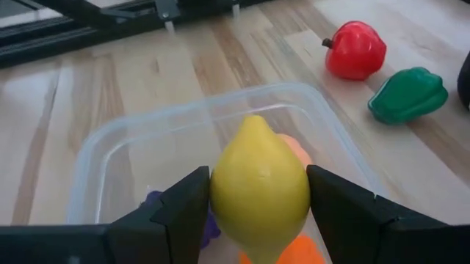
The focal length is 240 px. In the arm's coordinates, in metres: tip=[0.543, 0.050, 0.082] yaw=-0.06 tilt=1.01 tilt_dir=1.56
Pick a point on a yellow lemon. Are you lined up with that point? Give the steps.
Yellow lemon: pixel (258, 192)
Where the gripper would land, going straight down: (259, 173)
Error right in the image ≈ -0.001 m
Error up in the image ≈ -0.016 m
Image right, in the arm's axes = (cos(yaw), sin(yaw)) = (cos(-0.06), sin(-0.06)) = (0.998, -0.060)
Image up, in the arm's axes = (-sin(yaw), cos(yaw)) = (0.060, 0.998)
Move = error right · image right + error up · image up = -0.001 · (0.998, -0.060) + (-0.016) · (0.060, 0.998) = (-0.002, -0.016) m
Goal = tip + move = (0.543, 0.050) + (-0.002, -0.016) = (0.541, 0.034) m
Distance to move = √((-0.002)² + (-0.016)²) = 0.016 m
Lined up (within 0.02 m)? 0.016 < 0.02, so yes
